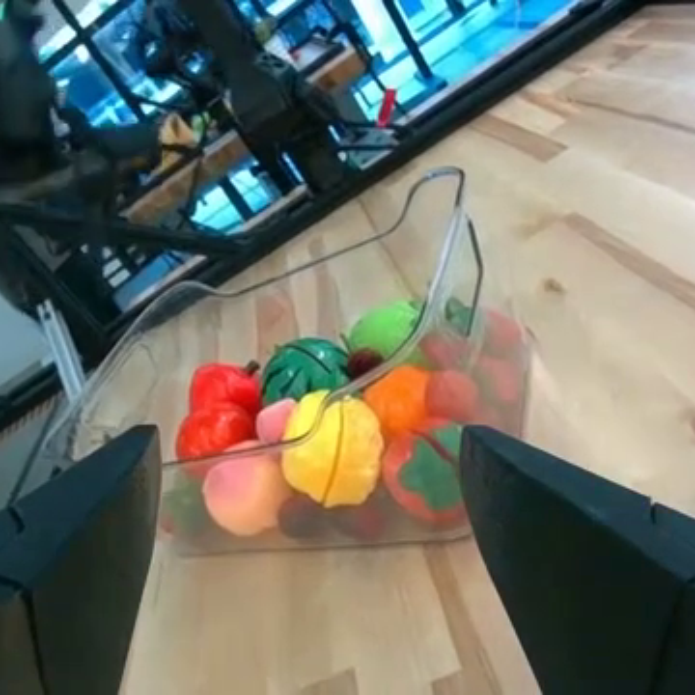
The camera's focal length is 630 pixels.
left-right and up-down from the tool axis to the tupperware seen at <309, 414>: 0.8 cm right, then 8.2 cm down
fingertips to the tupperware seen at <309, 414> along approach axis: 18.0 cm
